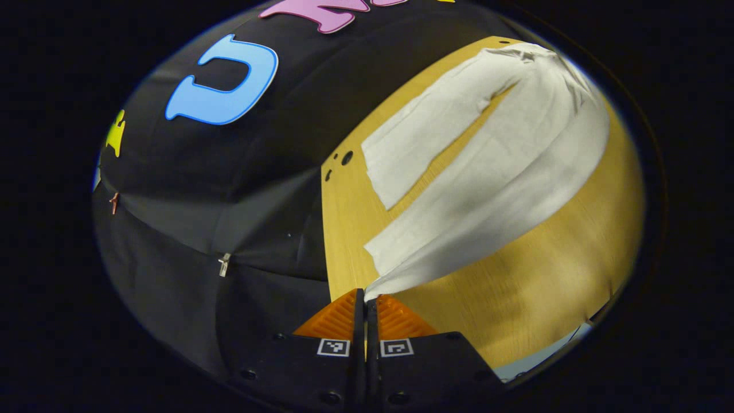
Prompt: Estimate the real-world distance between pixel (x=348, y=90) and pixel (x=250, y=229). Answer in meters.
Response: About 0.635 meters, straight-line.

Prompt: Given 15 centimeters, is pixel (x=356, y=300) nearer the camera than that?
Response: yes

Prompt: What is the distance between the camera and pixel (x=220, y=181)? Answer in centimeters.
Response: Maybe 48.9 centimeters.

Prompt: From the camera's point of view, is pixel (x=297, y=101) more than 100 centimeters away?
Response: no

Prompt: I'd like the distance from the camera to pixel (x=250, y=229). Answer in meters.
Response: Depth: 0.595 meters.

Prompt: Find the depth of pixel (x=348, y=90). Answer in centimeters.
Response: The camera is 42.5 centimeters from pixel (x=348, y=90).

